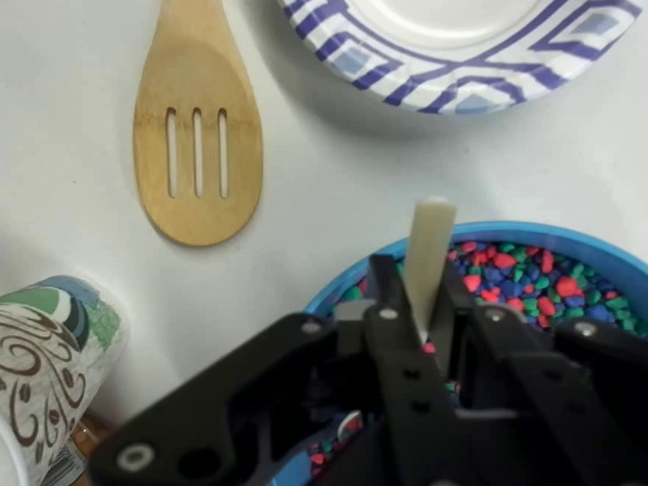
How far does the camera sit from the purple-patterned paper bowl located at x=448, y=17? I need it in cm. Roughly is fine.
23 cm.
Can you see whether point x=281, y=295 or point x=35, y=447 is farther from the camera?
Point x=281, y=295.
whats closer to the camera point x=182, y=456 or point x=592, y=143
Point x=182, y=456.
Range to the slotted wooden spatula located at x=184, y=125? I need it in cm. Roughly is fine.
25 cm.
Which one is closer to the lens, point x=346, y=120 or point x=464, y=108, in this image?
Point x=464, y=108.
